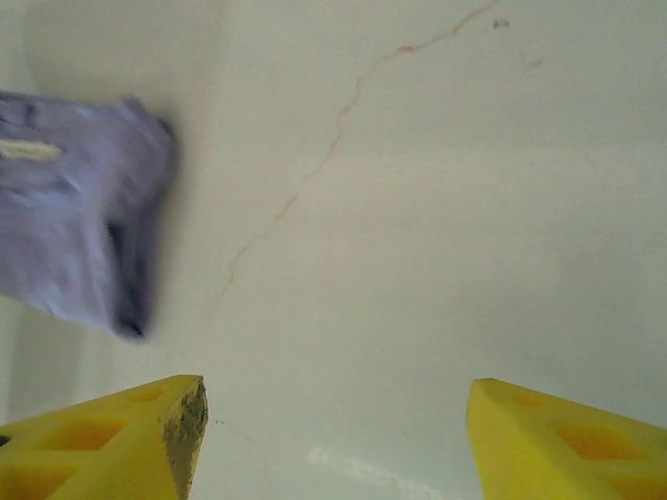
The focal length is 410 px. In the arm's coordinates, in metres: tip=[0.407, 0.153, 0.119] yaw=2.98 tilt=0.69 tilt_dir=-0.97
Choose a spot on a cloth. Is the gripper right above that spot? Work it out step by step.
Cloth: at (87, 169)
Spot straight below the gripper: (451, 327)
Gap right in the image: about -0.240 m
Gap up in the image: about 0.091 m
Image right, in the arm's axes = (cos(yaw), sin(yaw)) = (cos(2.98), sin(2.98)) = (-0.987, 0.161)
Image up, in the arm's axes = (-sin(yaw), cos(yaw)) = (-0.161, -0.987)
Move = gap right * image right + gap up * image up = -0.240 * (-0.987, 0.161) + 0.091 * (-0.161, -0.987) = (0.222, -0.128) m
Target = tip + move = (0.407, 0.153) + (0.222, -0.128) = (0.629, 0.025) m
Length of the move = sqrt(0.222^2 + (-0.128)^2) = 0.256 m
Lined up (within 0.02 m)? 0.256 >= 0.02, so no
